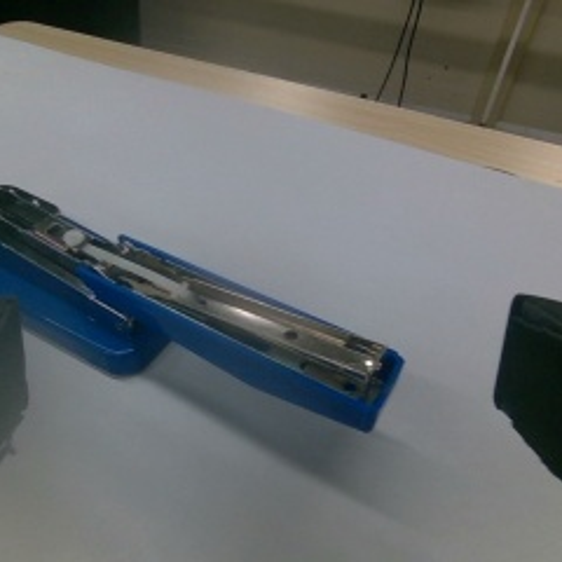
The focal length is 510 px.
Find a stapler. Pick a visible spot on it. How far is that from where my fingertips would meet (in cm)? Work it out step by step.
Where the fingertips would meet: at (254, 310), depth ≈ 11.2 cm
Stapler: at (153, 310), depth ≈ 17.3 cm
Forward = object depth - fingertip depth = 17.3 - 11.2 = 6.1 cm
Right of the fingertips ≈ -3.0 cm
Down from the fingertips ≈ 0.4 cm
Distance = √(forward² + right² + down²) = √(6.1² + (-3.0)² + 0.4²) = 6.8 cm
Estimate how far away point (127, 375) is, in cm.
18.8
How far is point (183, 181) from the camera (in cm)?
28.6
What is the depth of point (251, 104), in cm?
35.8
